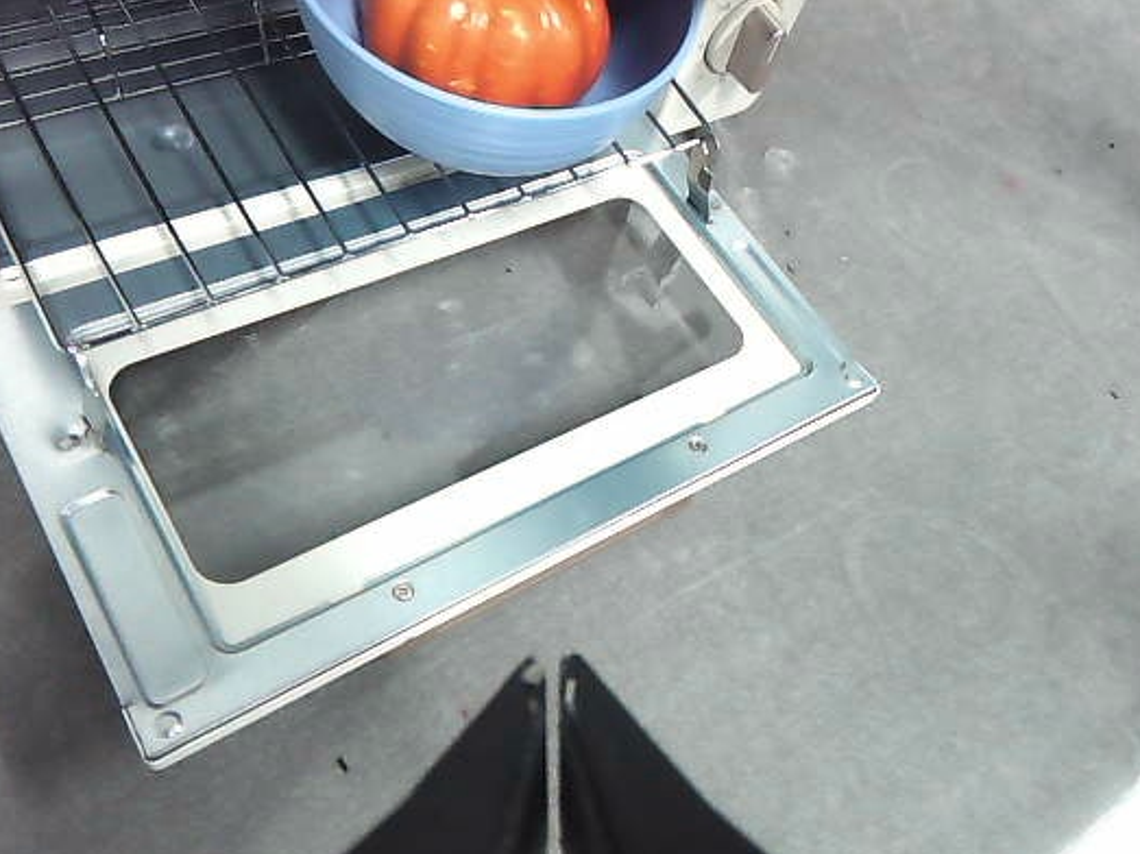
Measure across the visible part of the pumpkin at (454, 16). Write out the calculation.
Real size ≈ 7.8 cm
Edges: (360, 16), (609, 16)
Apparent size = 609 − 360 = 249 px
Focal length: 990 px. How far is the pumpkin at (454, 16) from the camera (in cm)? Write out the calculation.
Distance = focal length × real size / apparent size = 990 × 7.8 / 249 = 31.0 cm
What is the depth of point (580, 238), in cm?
45.7
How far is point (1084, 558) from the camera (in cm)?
42.6
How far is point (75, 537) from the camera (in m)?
0.30
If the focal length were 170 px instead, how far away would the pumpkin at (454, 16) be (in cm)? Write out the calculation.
Distance = focal length × real size / apparent size = 170 × 7.8 / 249 = 5.3 cm
